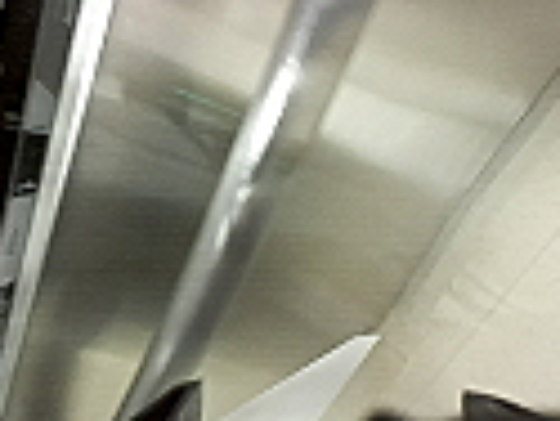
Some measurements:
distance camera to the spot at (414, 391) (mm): 911
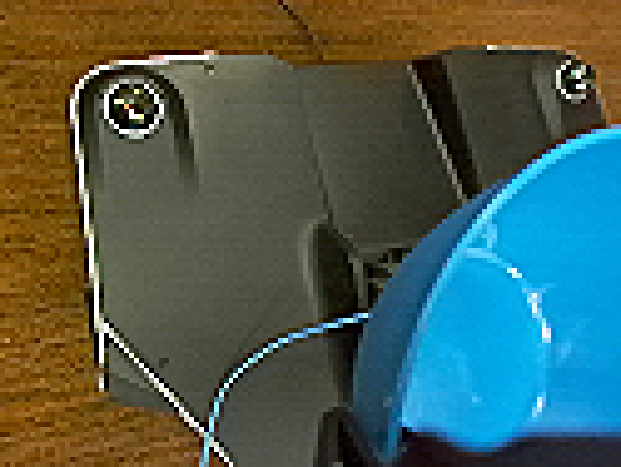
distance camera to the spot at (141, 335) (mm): 375
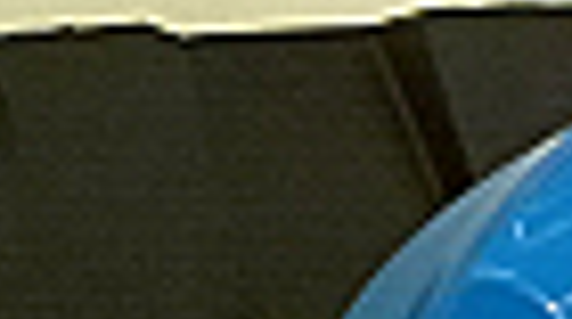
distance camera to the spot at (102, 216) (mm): 434
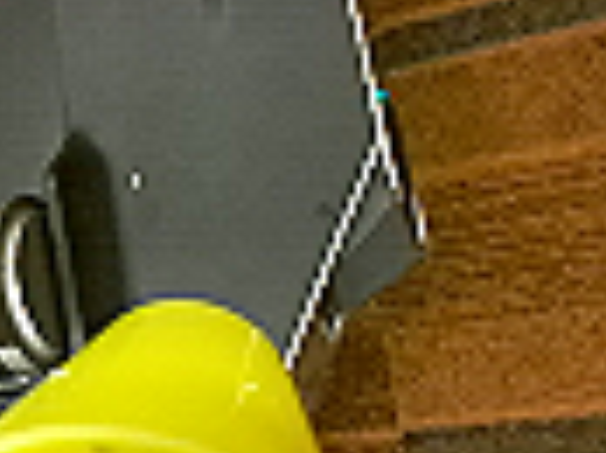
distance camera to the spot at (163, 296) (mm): 424
